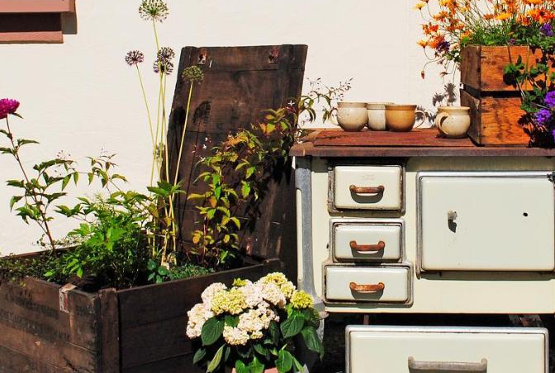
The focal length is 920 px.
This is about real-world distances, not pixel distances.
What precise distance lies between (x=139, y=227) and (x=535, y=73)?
1501mm

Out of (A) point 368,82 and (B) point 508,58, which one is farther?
(A) point 368,82

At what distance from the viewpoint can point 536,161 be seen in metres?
3.09

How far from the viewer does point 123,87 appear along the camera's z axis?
4223 millimetres

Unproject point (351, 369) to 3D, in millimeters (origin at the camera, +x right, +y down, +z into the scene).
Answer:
(261, 640, 3254)

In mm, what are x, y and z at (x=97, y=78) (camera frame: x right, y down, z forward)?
(-817, -493, 4239)

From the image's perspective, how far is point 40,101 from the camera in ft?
14.0

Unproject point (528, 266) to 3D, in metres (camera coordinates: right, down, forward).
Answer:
(0.86, 0.27, 3.10)

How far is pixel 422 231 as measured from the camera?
3.16m

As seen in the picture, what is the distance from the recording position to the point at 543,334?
3124 millimetres

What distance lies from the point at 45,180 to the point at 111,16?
0.87m

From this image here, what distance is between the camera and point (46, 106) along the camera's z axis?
4273mm

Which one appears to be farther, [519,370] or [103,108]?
[103,108]

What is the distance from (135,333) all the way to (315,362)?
754 mm

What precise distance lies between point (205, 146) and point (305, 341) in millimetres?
1018

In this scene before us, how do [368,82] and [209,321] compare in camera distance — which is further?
[368,82]

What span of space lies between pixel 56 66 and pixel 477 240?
216cm

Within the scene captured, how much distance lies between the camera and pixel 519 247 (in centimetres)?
310

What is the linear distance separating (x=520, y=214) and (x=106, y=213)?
1.44 metres

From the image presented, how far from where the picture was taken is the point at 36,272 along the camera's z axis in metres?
3.44

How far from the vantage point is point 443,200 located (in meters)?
3.13
